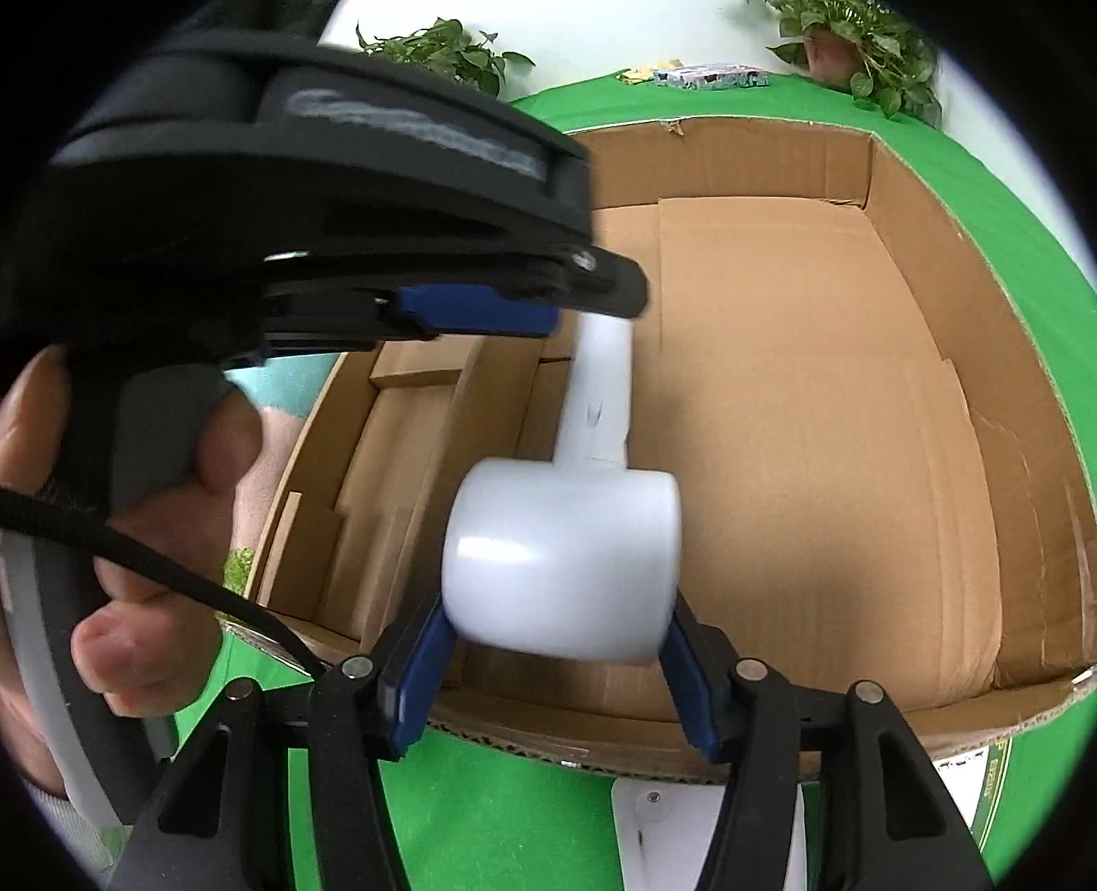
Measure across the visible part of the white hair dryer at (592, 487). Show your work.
Physical span ~ 5.0 cm
Endpoints: (469, 472), (678, 498)
Apparent span = sqrt((678 - 469)**2 + (498 - 472)**2) = 211 px
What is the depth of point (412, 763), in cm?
14.8
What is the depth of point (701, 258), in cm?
21.2
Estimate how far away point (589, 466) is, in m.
0.10
